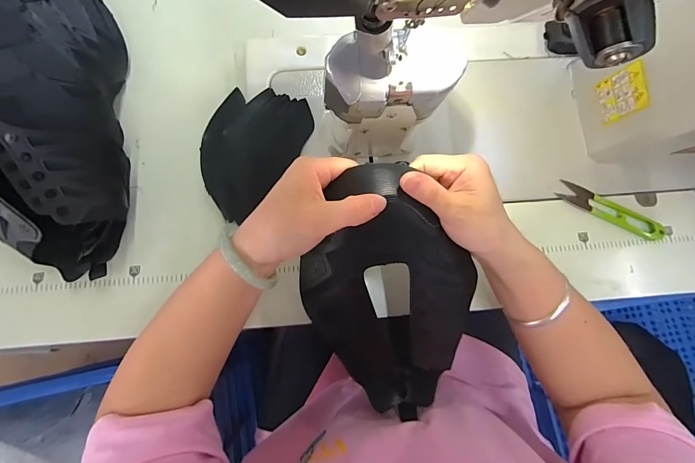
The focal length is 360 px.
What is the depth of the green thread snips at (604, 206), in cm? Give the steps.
Edges: (561, 182), (666, 231)
Actual size ≈ 13.4 cm
Size in the image = √((666 − 561)² + (231 − 182)²) = 116 px
Depth = focal length × actual size / size in the image = 360 × 13.4 / 116 = 41.6 cm
